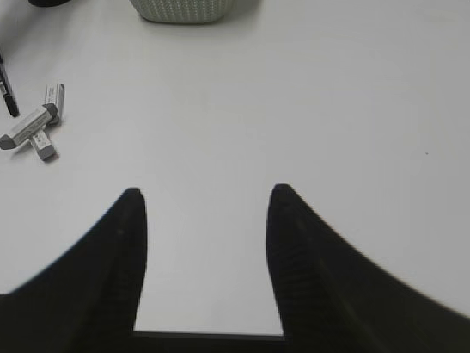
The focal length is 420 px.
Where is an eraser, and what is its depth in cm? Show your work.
Position in the image: (47, 112)
Edge pixels: (2, 148), (55, 105)
Size in the image = sqrt((55 - 2)^2 + (148 - 105)^2) = 68 px
Physical size ≈ 6.5 cm
Depth = focal length * physical size / size in the image = 420 * 6.5 / 68 = 40.1 cm
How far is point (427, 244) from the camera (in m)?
0.335
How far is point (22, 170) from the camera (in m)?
0.412
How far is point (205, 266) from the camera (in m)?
0.338
